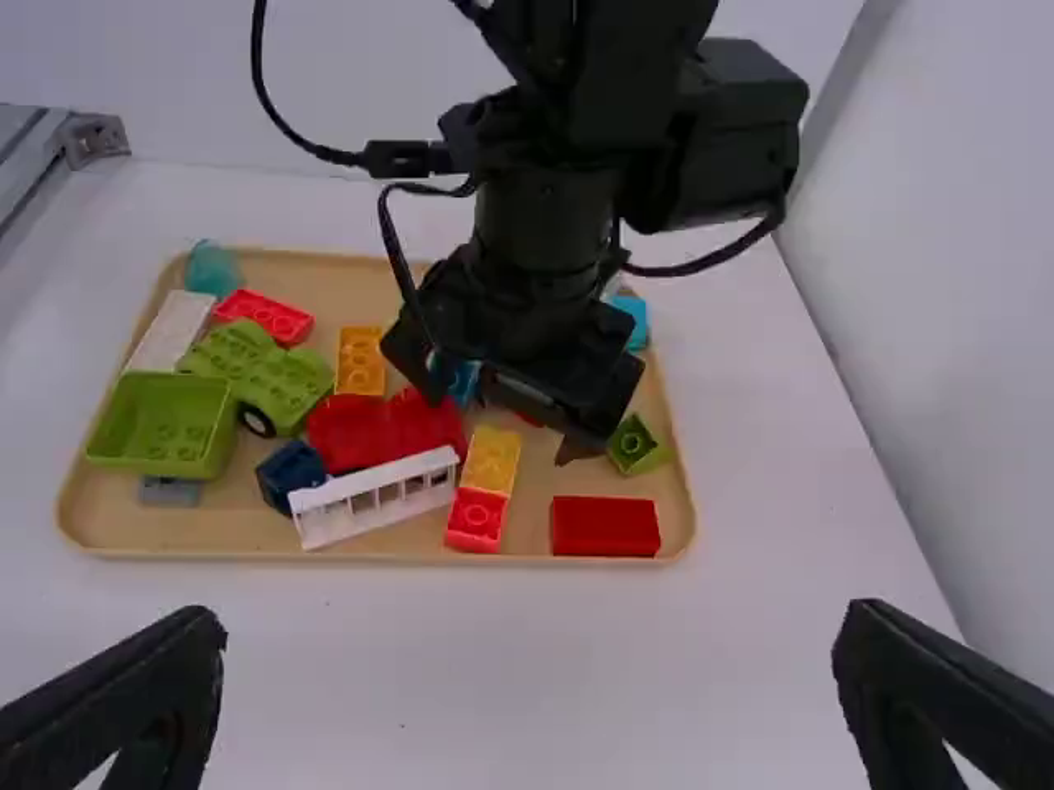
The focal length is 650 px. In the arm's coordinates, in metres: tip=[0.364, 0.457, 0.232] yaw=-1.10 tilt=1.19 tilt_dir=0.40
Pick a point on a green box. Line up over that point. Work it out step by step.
Green box: at (167, 427)
Spot straight below the gripper: below the picture
Gap right in the picture ≈ -0.185 m
Gap up in the picture ≈ 0.213 m
Picture right, in the arm's axes = (cos(yaw), sin(yaw)) = (cos(-1.10), sin(-1.10)) = (0.454, -0.891)
Picture up, in the arm's axes = (-sin(yaw), cos(yaw)) = (0.891, 0.454)
Move = gap right × picture right + gap up × picture up = -0.185 × (0.454, -0.891) + 0.213 × (0.891, 0.454) = (0.106, 0.262) m
New position = tip + move = (0.364, 0.457) + (0.106, 0.262) = (0.470, 0.719) m
Length of the move = √(0.106² + 0.262²) = 0.283 m
Lined up before moving (within 0.02 m)? 0.283 ≥ 0.02, so no
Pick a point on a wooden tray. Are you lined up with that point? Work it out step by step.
Wooden tray: at (104, 519)
Spot straight below the gripper: below the picture
Gap right in the picture ≈ -0.206 m
Gap up in the picture ≈ 0.160 m
Picture right, in the arm's axes = (cos(yaw), sin(yaw)) = (cos(-1.10), sin(-1.10)) = (0.454, -0.891)
Picture up, in the arm's axes = (-sin(yaw), cos(yaw)) = (0.891, 0.454)
Move = gap right × picture right + gap up × picture up = -0.206 × (0.454, -0.891) + 0.160 × (0.891, 0.454) = (0.049, 0.256) m
New position = tip + move = (0.364, 0.457) + (0.049, 0.256) = (0.413, 0.713) m
Length of the move = √(0.049² + 0.256²) = 0.261 m
Lined up (within 0.02 m)? 0.261 ≥ 0.02, so no
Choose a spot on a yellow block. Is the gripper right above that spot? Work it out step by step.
Yellow block: at (491, 460)
Spot straight below the gripper: below the picture
Gap right in the picture ≈ 0.013 m
Gap up in the picture ≈ 0.209 m
Picture right, in the arm's axes = (cos(yaw), sin(yaw)) = (cos(-1.10), sin(-1.10)) = (0.454, -0.891)
Picture up, in the arm's axes = (-sin(yaw), cos(yaw)) = (0.891, 0.454)
Move = gap right × picture right + gap up × picture up = 0.013 × (0.454, -0.891) + 0.209 × (0.891, 0.454) = (0.192, 0.083) m
New position = tip + move = (0.364, 0.457) + (0.192, 0.083) = (0.556, 0.540) m
Length of the move = √(0.192² + 0.083²) = 0.209 m
Lined up (within 0.02 m)? 0.209 ≥ 0.02, so no
